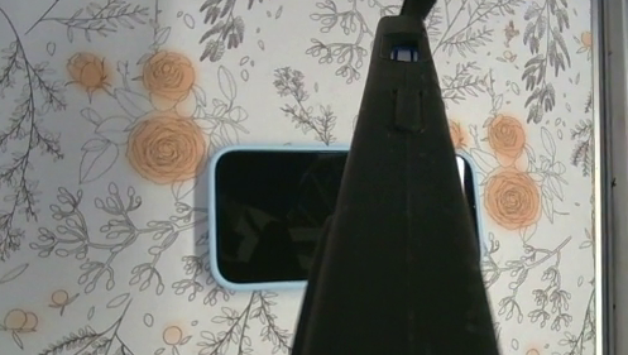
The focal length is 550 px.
Tell me the distance from the viewpoint to the spot at pixel [530, 196]. Use a full sentence. The depth of the spot at pixel [530, 196] is 33.1 cm.
how far the spot at pixel [159, 329] from the spot at pixel [530, 196]
Use a full sentence. Going straight from the spot at pixel [159, 329] to the spot at pixel [530, 196] covers 22.7 cm.
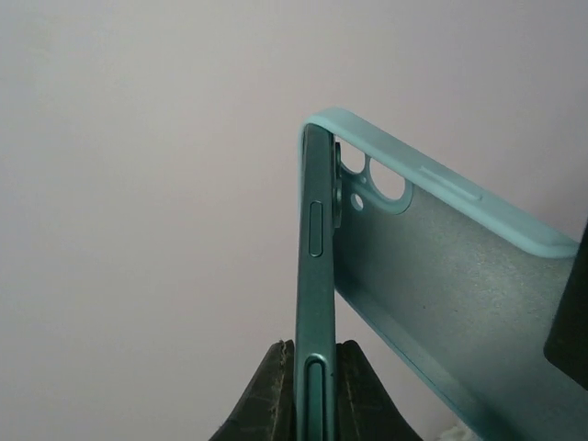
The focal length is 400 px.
Tell me the distance from the viewpoint to the spot at pixel [323, 88]. Use a full sentence. The depth of the spot at pixel [323, 88] is 38.9 cm.
how far the spot at pixel [237, 222] from the spot at pixel [474, 141]
Use a full sentence. Going straight from the spot at pixel [237, 222] to the spot at pixel [474, 141] covers 26.7 cm.
